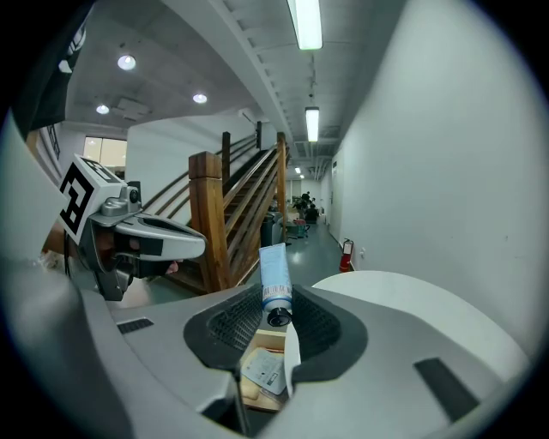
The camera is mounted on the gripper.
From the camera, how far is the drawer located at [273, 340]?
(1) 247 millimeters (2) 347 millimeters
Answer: 2
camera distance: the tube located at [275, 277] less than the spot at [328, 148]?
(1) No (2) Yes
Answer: 2
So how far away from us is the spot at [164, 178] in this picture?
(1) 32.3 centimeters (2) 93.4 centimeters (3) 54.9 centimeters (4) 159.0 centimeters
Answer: 4
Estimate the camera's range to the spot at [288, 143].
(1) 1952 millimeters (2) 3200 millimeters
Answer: 2
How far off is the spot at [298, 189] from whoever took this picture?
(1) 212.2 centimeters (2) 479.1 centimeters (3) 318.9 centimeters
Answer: 2
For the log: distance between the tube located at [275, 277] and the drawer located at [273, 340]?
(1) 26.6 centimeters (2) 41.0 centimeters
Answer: 2
